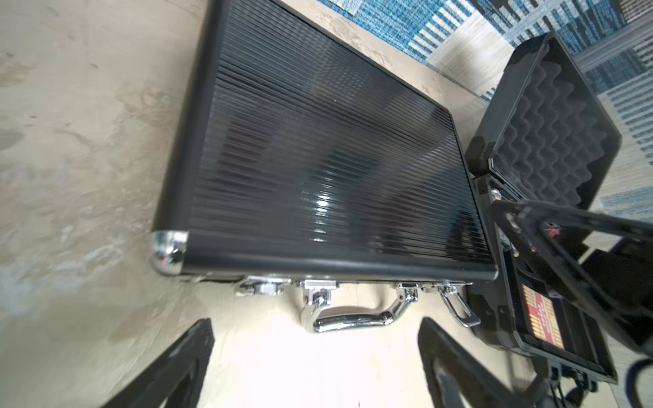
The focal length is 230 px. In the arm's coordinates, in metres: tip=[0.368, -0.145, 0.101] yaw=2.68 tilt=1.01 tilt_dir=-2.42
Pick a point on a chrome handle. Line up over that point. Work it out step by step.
Chrome handle: pixel (316, 292)
Where the gripper would land: (254, 320)
Error right in the image ≈ 0.033 m
Error up in the image ≈ 0.017 m
Image right, in the arm's axes = (cos(yaw), sin(yaw)) = (cos(2.68), sin(2.68)) = (-0.895, 0.445)
Image up, in the arm's axes = (-sin(yaw), cos(yaw)) = (-0.445, -0.895)
Move = error right × image right + error up × image up = 0.033 × (-0.895, 0.445) + 0.017 × (-0.445, -0.895) = (-0.037, -0.001) m
Target = tip + move = (0.368, -0.145) + (-0.037, -0.001) = (0.331, -0.146) m
Length of the move = √((-0.037)² + (-0.001)²) = 0.037 m
Lined up already (within 0.02 m)? 0.037 ≥ 0.02, so no
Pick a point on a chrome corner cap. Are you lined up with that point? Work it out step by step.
Chrome corner cap: pixel (168, 241)
Where the gripper would land: (254, 320)
Error right in the image ≈ -0.060 m
Error up in the image ≈ 0.033 m
Image right, in the arm's axes = (cos(yaw), sin(yaw)) = (cos(2.68), sin(2.68)) = (-0.895, 0.445)
Image up, in the arm's axes = (-sin(yaw), cos(yaw)) = (-0.445, -0.895)
Move = error right × image right + error up × image up = -0.060 × (-0.895, 0.445) + 0.033 × (-0.445, -0.895) = (0.039, -0.056) m
Target = tip + move = (0.368, -0.145) + (0.039, -0.056) = (0.407, -0.201) m
Length of the move = √(0.039² + (-0.056)²) = 0.068 m
Lined up (within 0.02 m)? 0.068 ≥ 0.02, so no
